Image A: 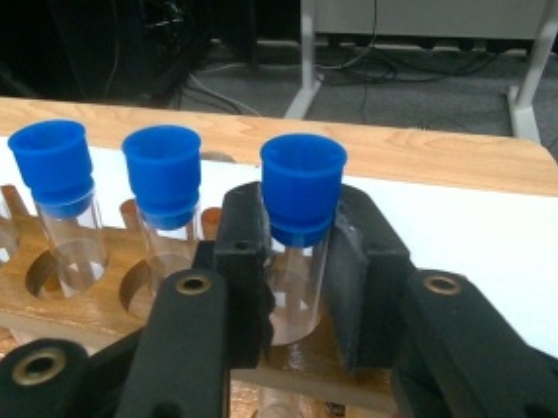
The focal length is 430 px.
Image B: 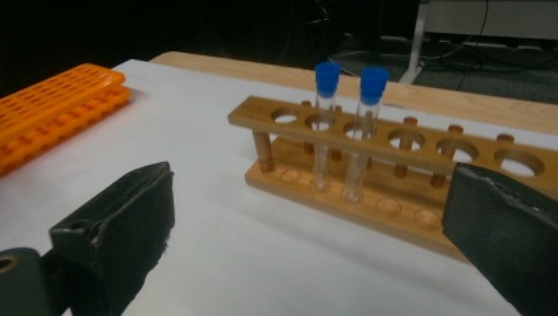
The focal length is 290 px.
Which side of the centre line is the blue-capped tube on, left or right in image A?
left

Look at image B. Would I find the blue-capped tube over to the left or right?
right

